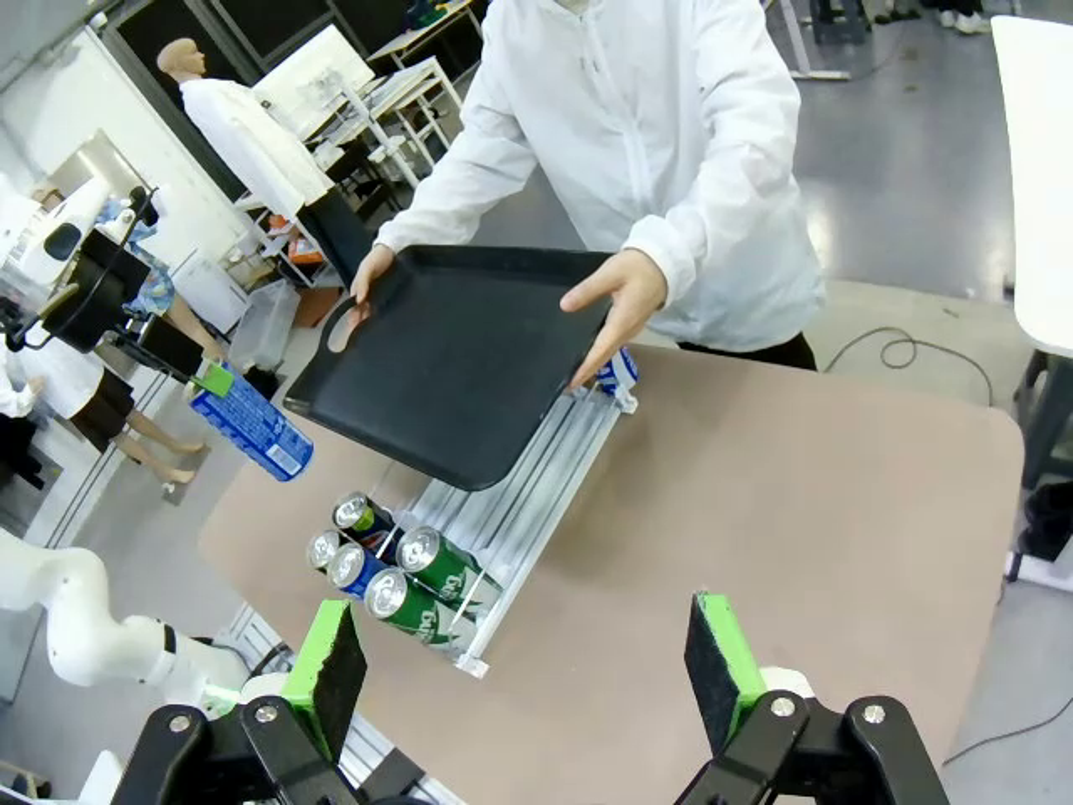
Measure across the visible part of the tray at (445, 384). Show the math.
Actual size ≈ 26.3 cm
Edges: (391, 457), (505, 248)
Apparent size = √((505 − 391)² + (457 − 248)²) = 238 px
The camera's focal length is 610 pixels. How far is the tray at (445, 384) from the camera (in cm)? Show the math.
Distance from the camera = focal length × actual size / apparent size = 610 × 26.3 / 238 = 67.4 cm
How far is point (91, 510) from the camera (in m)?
3.57
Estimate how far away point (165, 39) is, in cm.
315.8
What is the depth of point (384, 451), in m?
0.62
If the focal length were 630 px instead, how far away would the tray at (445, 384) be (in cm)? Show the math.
Distance from the camera = focal length × actual size / apparent size = 630 × 26.3 / 238 = 69.6 cm
